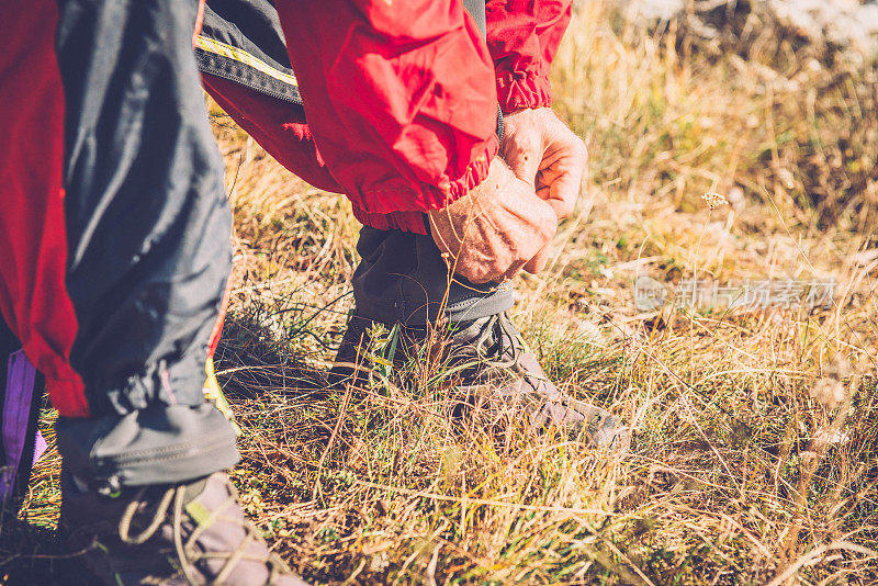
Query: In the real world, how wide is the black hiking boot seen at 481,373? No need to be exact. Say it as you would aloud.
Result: ninety-seven millimetres
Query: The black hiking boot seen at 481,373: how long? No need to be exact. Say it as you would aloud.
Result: three hundred seven millimetres
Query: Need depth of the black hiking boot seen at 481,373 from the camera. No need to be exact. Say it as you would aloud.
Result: eight hundred eleven millimetres
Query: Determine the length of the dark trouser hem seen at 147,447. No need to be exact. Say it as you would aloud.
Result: one hundred thirty-two millimetres
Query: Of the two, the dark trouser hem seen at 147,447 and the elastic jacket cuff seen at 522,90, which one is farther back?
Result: the elastic jacket cuff
